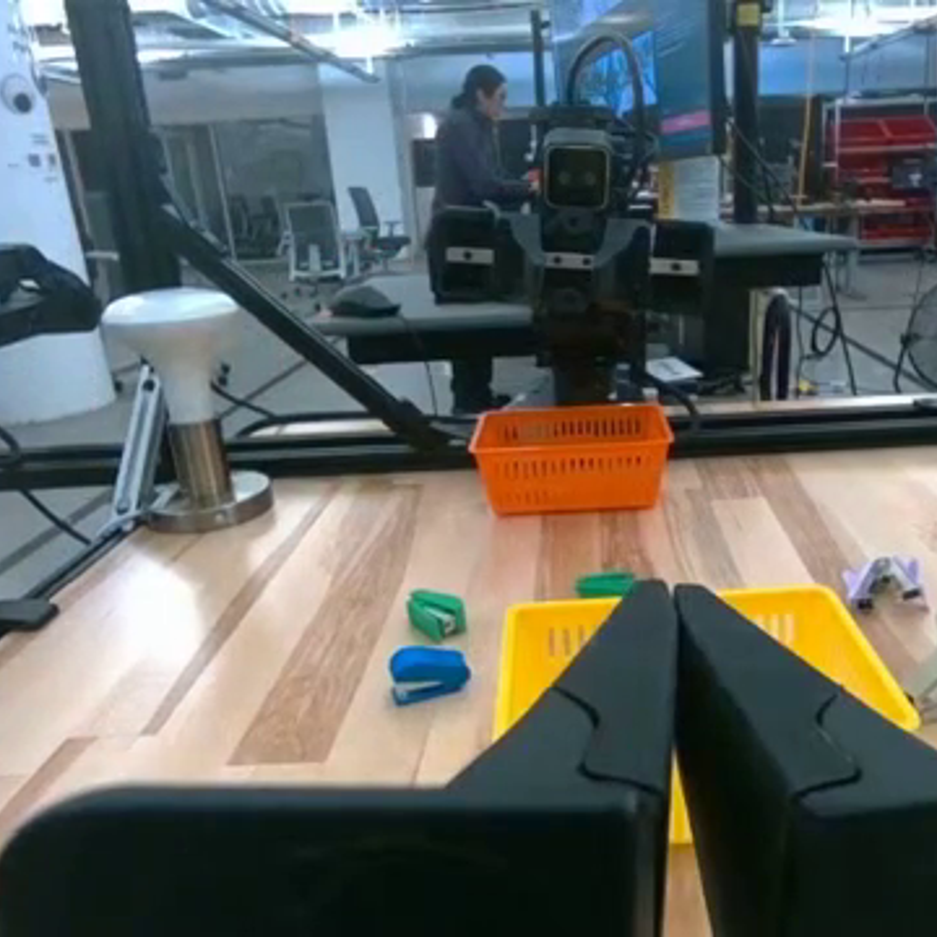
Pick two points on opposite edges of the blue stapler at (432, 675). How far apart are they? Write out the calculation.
Actual size ≈ 3.9 cm
Edges: (391, 675), (469, 675)
Apparent size = 469 - 391 = 78 px
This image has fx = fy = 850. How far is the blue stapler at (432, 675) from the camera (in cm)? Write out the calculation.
Depth = focal length · actual size / apparent size = 850 · 3.9 / 78 = 42.5 cm
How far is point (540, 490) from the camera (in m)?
0.641
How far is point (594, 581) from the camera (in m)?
0.509
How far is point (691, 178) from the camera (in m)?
1.076
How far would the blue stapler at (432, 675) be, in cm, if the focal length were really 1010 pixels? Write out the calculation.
Depth = focal length · actual size / apparent size = 1010 · 3.9 / 78 = 50.5 cm
